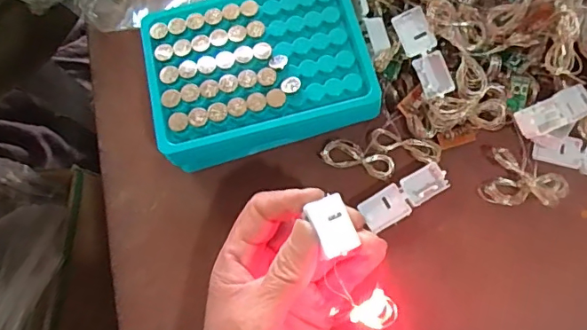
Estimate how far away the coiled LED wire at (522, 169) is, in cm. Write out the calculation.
Opposite edges: (477, 189), (569, 189)
Actual span ≈ 5.6 cm
Apparent span = 569 − 477 = 92 px
Focal length ≈ 500 px
Depth = focal length × actual span / apparent span = 500 × 5.6 / 92 = 30.4 cm
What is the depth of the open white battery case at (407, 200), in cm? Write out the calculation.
Opposite edges: (364, 221), (445, 172)
Actual span ≈ 5.8 cm
Apparent span = √((445 − 364)² + (221 − 172)²) = 95 px
Depth = focal length × actual span / apparent span = 500 × 5.8 / 95 = 30.5 cm
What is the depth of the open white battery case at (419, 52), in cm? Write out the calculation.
Opposite edges: (404, 12), (443, 96)
Actual span ≈ 5.7 cm
Apparent span = √((443 − 404)² + (96 − 12)²) = 93 px
Depth = focal length × actual span / apparent span = 500 × 5.7 / 93 = 30.6 cm
